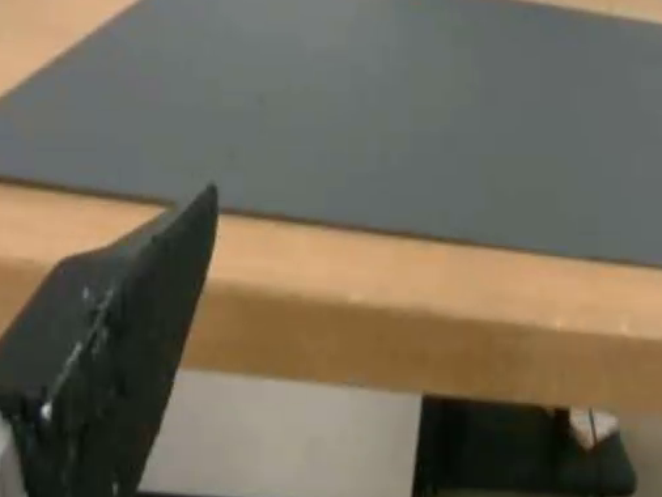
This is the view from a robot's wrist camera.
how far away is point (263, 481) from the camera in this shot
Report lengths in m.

Around 1.126 meters.

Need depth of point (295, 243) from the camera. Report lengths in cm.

It's about 22.7 centimeters away.

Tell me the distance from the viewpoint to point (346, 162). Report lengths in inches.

That's 10.7 inches.

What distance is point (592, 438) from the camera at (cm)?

Estimated at 121.5 centimeters.

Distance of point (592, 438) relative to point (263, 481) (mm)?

Somewhere around 638 millimeters.

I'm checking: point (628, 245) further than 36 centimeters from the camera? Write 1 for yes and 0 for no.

0

